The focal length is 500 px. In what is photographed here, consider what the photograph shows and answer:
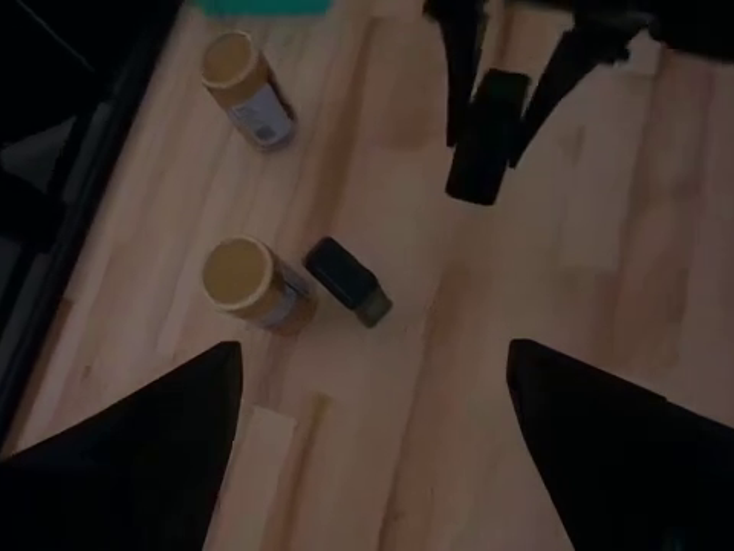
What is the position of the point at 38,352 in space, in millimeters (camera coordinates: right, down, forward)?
(-349, 82, 500)

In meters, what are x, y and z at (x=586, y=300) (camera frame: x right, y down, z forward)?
(0.177, 0.021, 0.413)

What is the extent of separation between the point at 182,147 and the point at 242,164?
81 millimetres

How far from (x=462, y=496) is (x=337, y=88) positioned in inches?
15.97

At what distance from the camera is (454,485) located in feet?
1.287

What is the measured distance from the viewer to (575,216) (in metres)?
0.433

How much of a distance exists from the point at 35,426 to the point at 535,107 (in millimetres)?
534

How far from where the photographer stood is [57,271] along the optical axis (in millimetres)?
510

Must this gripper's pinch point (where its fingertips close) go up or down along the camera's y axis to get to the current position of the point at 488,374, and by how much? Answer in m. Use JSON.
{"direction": "down", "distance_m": 0.061}

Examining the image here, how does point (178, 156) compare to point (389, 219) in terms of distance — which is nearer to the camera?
point (389, 219)

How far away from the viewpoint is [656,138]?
0.439m

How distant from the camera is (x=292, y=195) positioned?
0.494 meters

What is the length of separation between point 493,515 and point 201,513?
35.6 centimetres

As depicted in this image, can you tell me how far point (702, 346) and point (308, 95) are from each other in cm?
42.2

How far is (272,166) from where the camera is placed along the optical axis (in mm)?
508

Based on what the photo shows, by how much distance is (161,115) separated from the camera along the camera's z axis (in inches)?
21.92

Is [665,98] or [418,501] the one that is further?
[665,98]

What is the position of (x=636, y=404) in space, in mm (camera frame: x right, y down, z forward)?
(41, 20, 77)

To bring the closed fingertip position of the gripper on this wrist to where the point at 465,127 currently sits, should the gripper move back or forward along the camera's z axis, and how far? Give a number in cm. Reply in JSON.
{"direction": "forward", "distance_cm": 16.8}

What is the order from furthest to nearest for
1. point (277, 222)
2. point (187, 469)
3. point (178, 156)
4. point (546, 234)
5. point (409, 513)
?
point (178, 156)
point (277, 222)
point (546, 234)
point (409, 513)
point (187, 469)

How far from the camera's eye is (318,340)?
17.57 inches

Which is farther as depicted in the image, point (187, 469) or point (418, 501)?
point (418, 501)

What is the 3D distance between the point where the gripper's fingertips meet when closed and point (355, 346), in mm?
331

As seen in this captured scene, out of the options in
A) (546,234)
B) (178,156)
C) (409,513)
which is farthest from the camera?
(178,156)

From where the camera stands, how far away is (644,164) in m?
0.435

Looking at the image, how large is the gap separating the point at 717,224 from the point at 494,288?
0.179 meters

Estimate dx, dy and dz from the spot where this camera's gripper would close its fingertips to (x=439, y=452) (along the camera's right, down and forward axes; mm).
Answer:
(55, 122, 291)
